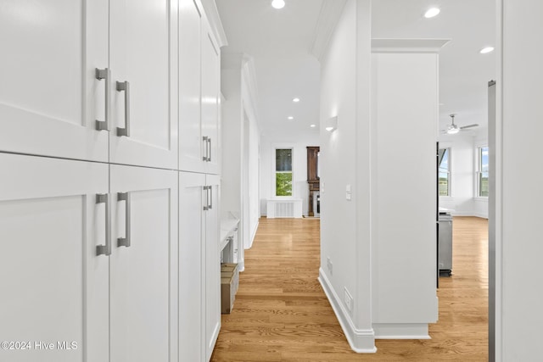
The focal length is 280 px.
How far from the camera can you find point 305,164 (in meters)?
9.90

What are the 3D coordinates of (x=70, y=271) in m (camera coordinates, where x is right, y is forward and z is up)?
(-0.40, 0.56, -0.18)

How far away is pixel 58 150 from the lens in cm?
51

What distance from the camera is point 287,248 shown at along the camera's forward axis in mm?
5016

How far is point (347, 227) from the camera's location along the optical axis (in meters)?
2.23

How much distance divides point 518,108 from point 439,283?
126 inches

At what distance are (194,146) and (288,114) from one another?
5.67 m

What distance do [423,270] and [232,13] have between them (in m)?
2.89

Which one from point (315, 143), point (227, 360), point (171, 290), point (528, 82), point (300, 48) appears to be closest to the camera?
point (528, 82)

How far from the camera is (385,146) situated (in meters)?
2.15

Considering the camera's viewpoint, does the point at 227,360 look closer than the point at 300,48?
Yes

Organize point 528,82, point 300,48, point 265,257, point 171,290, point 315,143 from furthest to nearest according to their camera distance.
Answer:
point 315,143, point 265,257, point 300,48, point 171,290, point 528,82

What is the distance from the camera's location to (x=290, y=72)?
426cm

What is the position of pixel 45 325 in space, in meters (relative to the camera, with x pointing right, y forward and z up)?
(-0.40, 0.50, -0.26)

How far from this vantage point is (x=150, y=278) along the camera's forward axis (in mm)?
918

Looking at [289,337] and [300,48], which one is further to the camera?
[300,48]

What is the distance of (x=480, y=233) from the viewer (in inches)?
258

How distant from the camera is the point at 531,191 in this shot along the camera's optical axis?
0.78 metres

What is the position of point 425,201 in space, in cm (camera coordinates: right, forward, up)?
(119, 217, -16)

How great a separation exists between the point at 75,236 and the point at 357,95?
1876 millimetres

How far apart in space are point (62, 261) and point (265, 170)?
9297 mm

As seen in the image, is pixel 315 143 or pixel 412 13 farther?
pixel 315 143

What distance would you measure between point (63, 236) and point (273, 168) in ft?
30.6
